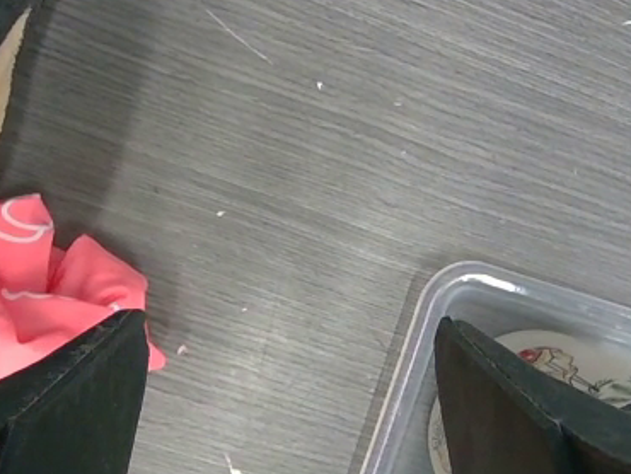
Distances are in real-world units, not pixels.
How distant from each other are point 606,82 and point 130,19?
0.221m

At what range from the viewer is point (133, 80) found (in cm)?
29.4

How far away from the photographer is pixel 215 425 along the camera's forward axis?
0.312 metres

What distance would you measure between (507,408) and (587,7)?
0.272 metres

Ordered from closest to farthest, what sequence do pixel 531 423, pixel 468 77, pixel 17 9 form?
1. pixel 531 423
2. pixel 17 9
3. pixel 468 77

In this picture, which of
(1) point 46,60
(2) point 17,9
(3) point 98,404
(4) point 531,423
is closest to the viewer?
(4) point 531,423

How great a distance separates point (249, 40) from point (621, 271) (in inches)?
8.25

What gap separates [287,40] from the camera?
0.983ft

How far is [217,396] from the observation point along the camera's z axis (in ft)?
1.020

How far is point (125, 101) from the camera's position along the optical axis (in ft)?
0.964

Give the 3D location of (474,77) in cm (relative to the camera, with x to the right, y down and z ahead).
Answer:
(7.3, -7.3, 31.2)

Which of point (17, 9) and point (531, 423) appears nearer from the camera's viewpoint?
point (531, 423)

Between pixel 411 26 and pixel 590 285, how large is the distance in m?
0.151

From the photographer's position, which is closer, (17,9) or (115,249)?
(17,9)

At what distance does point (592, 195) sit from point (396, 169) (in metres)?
0.097

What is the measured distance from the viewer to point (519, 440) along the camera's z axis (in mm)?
94

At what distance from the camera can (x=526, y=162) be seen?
318mm

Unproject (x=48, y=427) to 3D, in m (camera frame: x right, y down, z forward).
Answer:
(-0.036, 0.026, 0.090)

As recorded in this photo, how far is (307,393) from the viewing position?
0.316m

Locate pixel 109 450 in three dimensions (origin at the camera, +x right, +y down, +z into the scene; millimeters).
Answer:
(-37, 39, 119)

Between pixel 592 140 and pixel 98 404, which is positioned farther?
pixel 592 140

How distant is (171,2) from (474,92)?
0.143 meters

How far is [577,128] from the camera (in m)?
0.320
